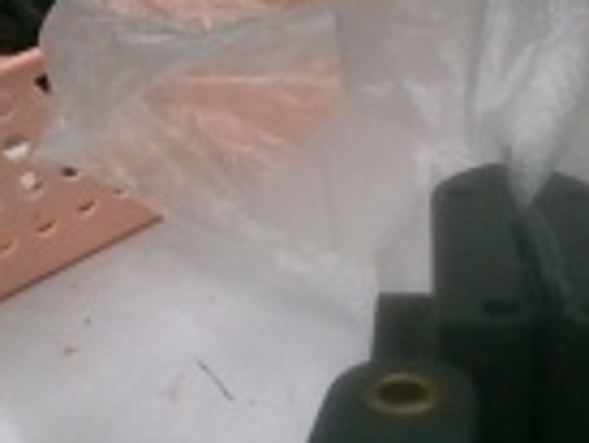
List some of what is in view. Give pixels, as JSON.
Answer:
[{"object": "bag", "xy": [496, 27]}]

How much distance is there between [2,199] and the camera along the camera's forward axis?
0.32 m

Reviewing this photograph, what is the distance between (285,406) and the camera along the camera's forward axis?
0.898 ft

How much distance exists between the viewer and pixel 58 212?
1.096ft

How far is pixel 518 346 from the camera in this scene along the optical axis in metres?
0.08

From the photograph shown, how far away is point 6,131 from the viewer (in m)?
0.31

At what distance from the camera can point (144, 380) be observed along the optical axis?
11.59 inches
